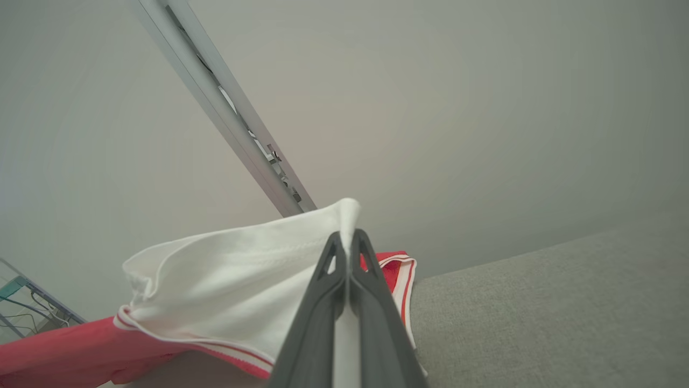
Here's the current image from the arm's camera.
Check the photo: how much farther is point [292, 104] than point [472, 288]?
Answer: approximately 5.3in
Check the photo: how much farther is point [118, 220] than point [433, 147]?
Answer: approximately 5.7in
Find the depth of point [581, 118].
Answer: approximately 13.7in
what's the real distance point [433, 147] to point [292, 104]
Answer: approximately 8.4in
